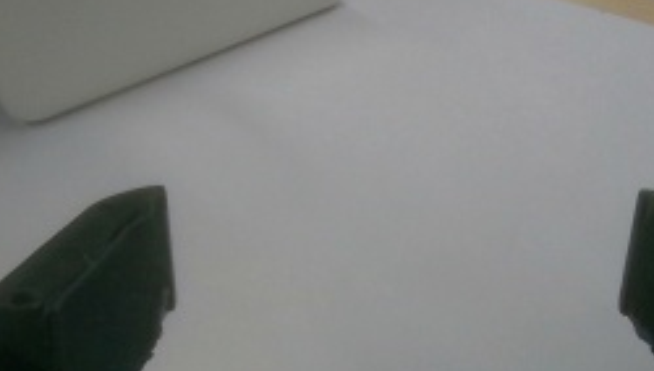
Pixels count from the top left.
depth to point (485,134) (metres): 0.314
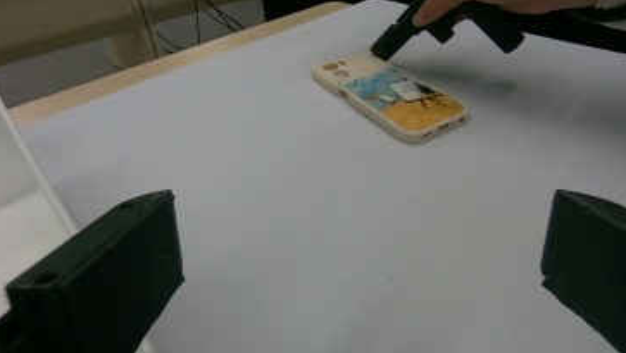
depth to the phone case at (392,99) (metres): 0.364
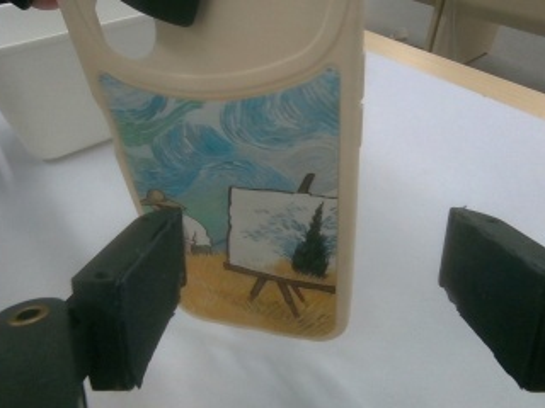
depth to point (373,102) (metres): 0.359
